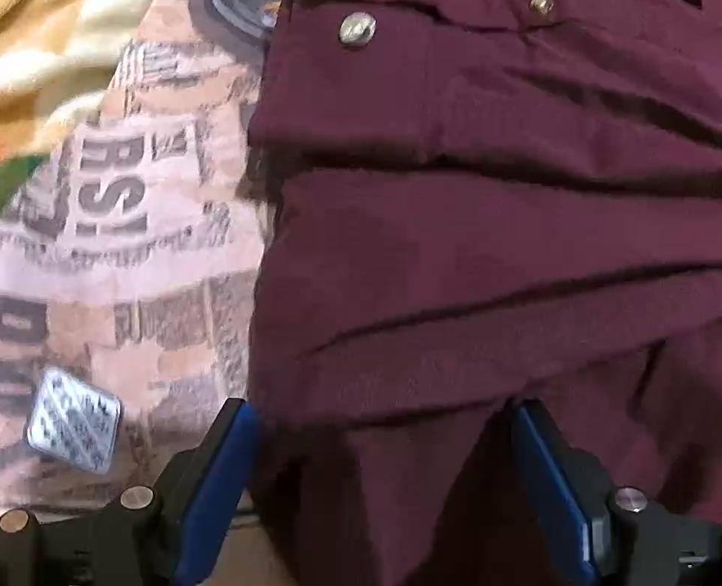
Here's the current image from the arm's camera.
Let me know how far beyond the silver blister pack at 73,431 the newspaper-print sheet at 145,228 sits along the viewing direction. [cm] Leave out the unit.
4.0

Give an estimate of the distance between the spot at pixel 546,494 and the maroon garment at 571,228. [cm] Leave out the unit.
7.7

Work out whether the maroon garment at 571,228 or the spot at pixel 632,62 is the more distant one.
spot at pixel 632,62

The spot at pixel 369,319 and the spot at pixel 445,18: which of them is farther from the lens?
spot at pixel 445,18

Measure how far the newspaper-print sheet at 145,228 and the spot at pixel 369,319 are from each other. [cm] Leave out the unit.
10.0

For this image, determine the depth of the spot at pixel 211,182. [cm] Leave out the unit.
17.5

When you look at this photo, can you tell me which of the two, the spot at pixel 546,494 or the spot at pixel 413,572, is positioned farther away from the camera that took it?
spot at pixel 413,572

